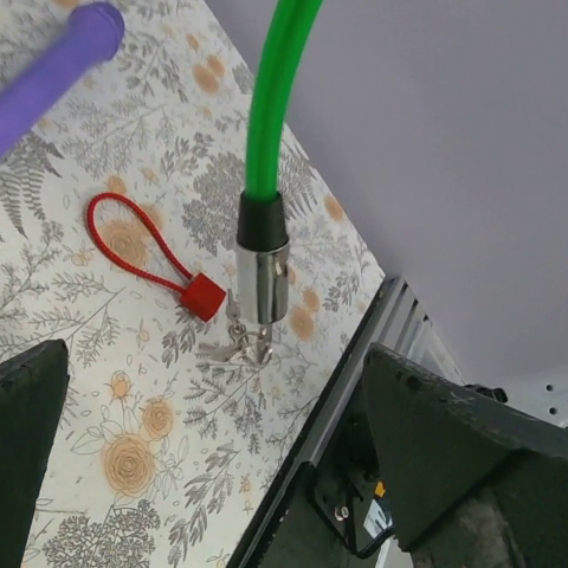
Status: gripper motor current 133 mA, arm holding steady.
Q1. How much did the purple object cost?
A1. Can't tell from the photo.

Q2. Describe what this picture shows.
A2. A green tube with a black and silver end and keys hangs between dark gripper fingers over a flower-patterned surface, with a red cord loop and a purple object lying nearby.

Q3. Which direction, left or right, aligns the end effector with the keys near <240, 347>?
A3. right

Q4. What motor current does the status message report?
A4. 133 mA

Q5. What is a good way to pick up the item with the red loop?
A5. Grip its solid red end gently.

